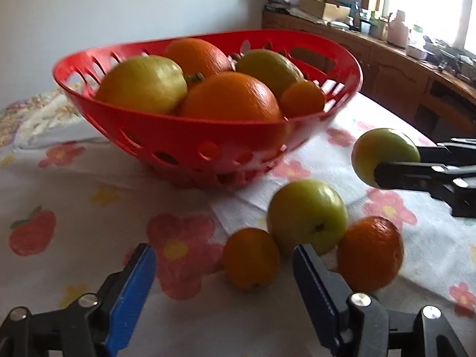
Query: Does the small orange at pixel 250,258 fit in 0.07m of space side to side?
A: Yes B: No
Result: A: Yes
Query: Camera distance of the small orange at pixel 250,258?
A: 0.243m B: 0.069m C: 0.130m D: 0.037m
Result: C: 0.130m
Query: What is the depth value of the larger orange at pixel 370,254?
A: 0.076m B: 0.122m C: 0.047m D: 0.198m
Result: B: 0.122m
